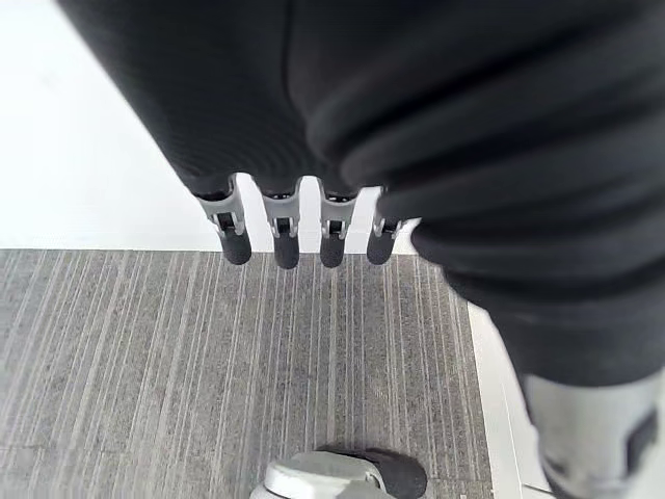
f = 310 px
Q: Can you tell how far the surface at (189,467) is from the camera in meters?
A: 0.524 m
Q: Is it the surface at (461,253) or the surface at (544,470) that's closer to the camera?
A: The surface at (461,253)
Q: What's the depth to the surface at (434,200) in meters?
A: 0.065 m
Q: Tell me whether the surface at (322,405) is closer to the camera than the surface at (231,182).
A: No
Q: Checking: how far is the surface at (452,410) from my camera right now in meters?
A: 0.540 m
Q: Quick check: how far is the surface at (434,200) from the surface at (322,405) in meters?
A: 0.560 m
